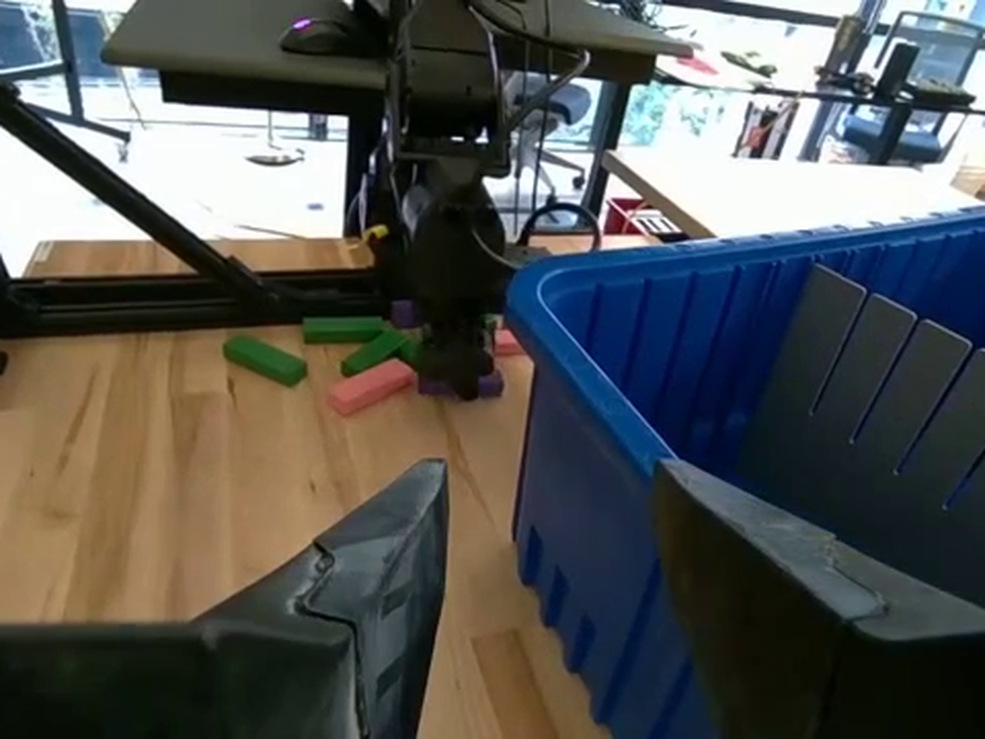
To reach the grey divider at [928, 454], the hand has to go right.
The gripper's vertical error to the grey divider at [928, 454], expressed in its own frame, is 11.4 cm down.
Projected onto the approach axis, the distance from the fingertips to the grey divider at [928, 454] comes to 22.6 cm.
